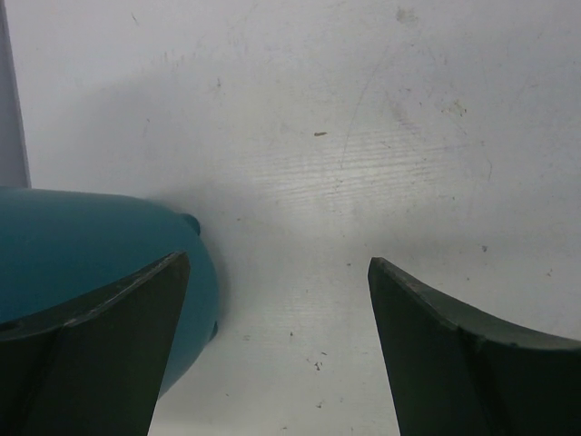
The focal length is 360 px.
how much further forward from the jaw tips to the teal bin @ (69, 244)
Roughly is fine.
43 mm

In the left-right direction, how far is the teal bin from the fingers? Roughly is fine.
Left: 130 mm

